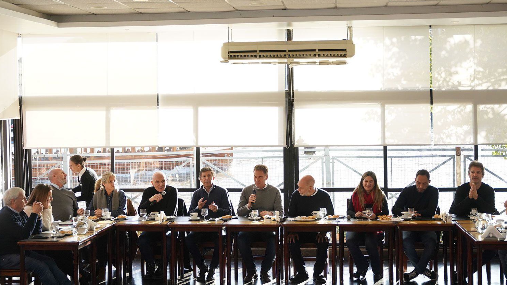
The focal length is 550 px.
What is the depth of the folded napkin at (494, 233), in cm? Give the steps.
Edges: (480, 235), (506, 236)
True span ≈ 23.2 cm
Span in the image = √((506 − 480)² + (236 − 235)²) = 26 px
Depth = focal length × true span / span in the image = 550 × 23.2 / 26 = 490.8 cm
